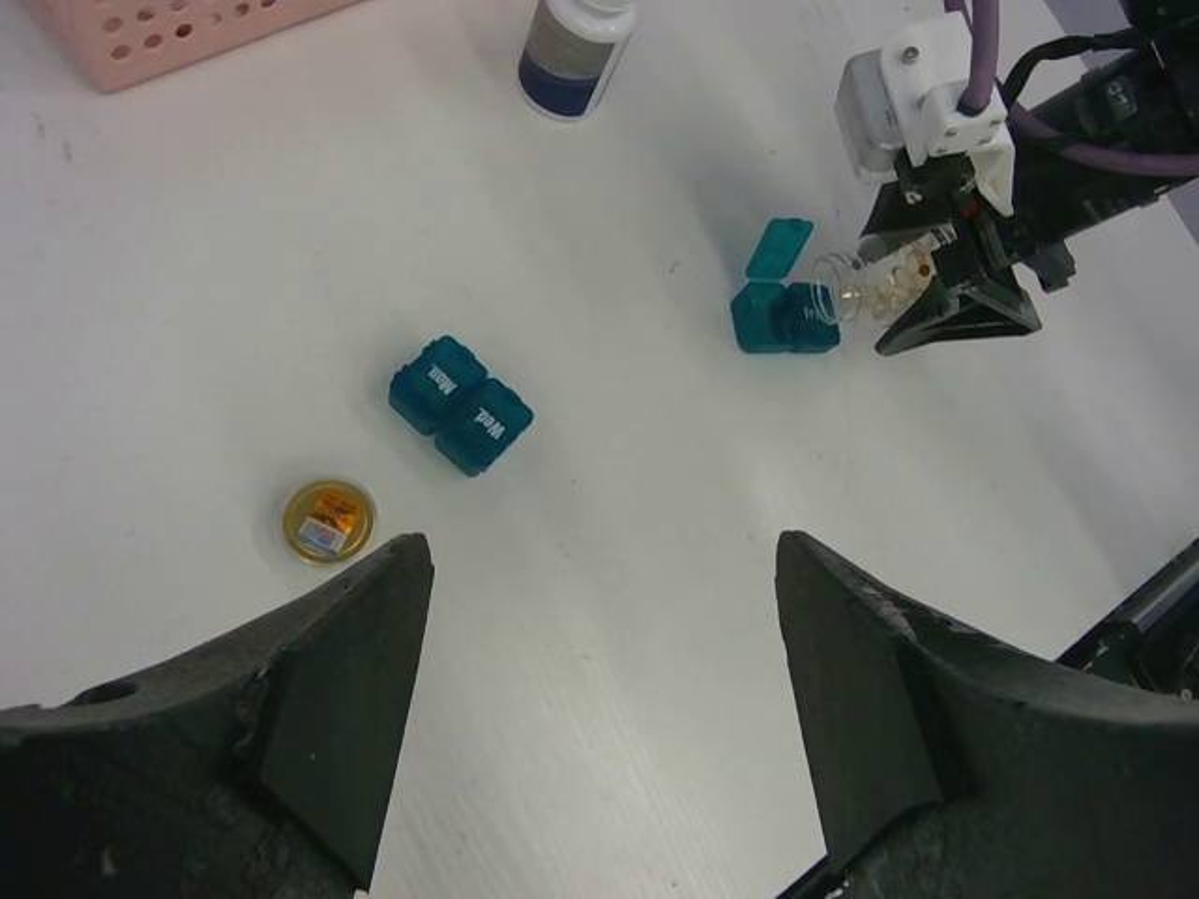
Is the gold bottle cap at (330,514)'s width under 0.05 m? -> Yep.
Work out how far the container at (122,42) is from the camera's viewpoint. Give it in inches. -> 12.5 in, roughly.
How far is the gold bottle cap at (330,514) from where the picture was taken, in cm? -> I'd say 30.3 cm.
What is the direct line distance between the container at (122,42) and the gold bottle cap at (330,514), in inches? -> Estimated: 9.0 in.
